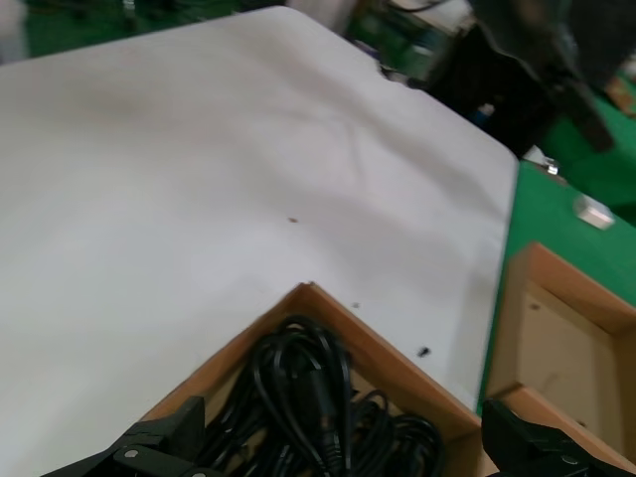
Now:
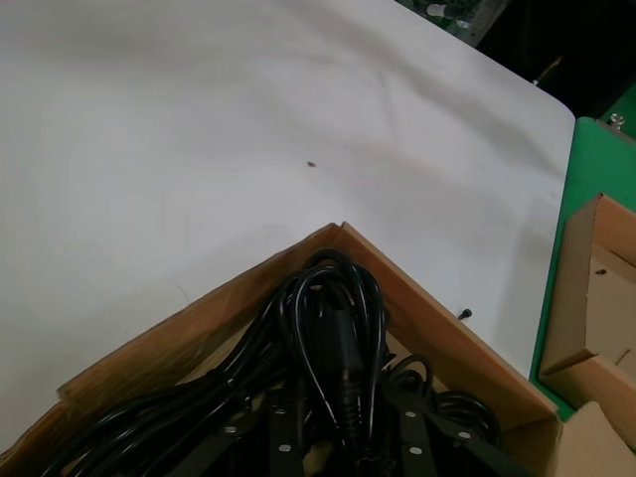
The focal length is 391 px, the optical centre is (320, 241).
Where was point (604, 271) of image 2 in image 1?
[539, 307]
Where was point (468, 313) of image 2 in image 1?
[426, 350]
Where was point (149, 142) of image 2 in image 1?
[151, 205]
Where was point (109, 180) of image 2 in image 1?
[120, 243]
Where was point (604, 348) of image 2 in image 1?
[535, 374]
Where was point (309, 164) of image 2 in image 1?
[290, 219]
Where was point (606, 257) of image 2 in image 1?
[541, 294]
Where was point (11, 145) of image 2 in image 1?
[32, 214]
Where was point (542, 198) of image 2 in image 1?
[488, 241]
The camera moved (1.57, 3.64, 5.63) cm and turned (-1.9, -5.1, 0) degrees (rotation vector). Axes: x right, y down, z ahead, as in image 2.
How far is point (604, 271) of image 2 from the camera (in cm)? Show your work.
Same point in image 1: (539, 307)
Lens distortion: small
Without the rotation = (539, 307) rotated by (1.9, 5.1, 0) degrees = (586, 297)
Shift in y = 297 - 271 = 26 px
Pixels from centre = 297 - 241 = 56 px
Depth = (focal length × move down - pixels from centre × move ahead) / shift = (391 × 3.64 - 56 × 5.63) / 26 = (1423.24 - 315.28) / 26 = 1107.96 / 26 = 42.6 cm
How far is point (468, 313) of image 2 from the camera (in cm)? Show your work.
Same point in image 1: (426, 350)
Lens distortion: small
Without the rotation = (426, 350) rotated by (1.9, 5.1, 0) degrees = (463, 339)
Shift in y = 339 - 313 = 26 px
Pixels from centre = 339 - 241 = 98 px
Depth = (focal length × move down - pixels from centre × move ahead) / shift = (391 × 3.64 - 98 × 5.63) / 26 = (1423.24 - 551.74) / 26 = 871.5 / 26 = 33.5 cm
